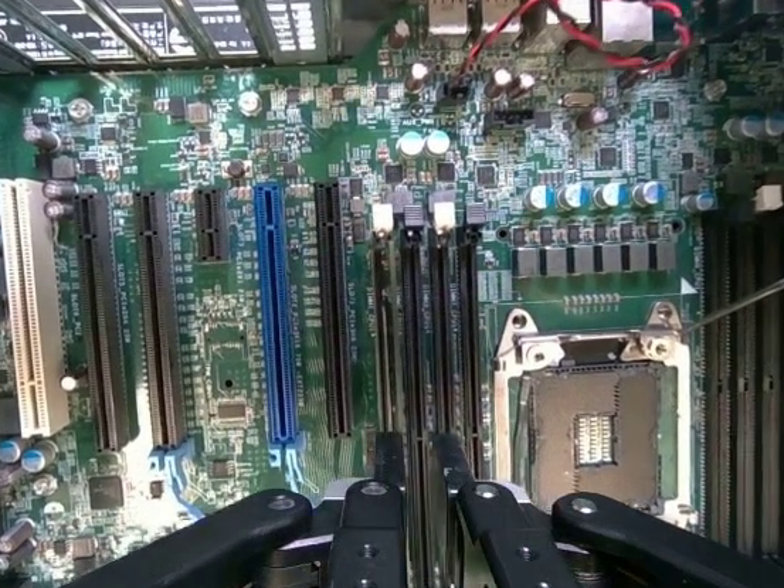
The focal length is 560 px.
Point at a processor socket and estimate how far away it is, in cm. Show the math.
Location: (596, 424)
Edges: (493, 421), (692, 413)
Size in pixels = √((692 - 493)² + (421 - 413)²) = 199 px
True size ≈ 7.9 cm
Depth = focal length · true size / size in pixels = 560 · 7.9 / 199 = 22.2 cm
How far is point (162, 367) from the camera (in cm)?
19.5
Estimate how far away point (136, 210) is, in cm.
19.0
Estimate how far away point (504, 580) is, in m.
0.078
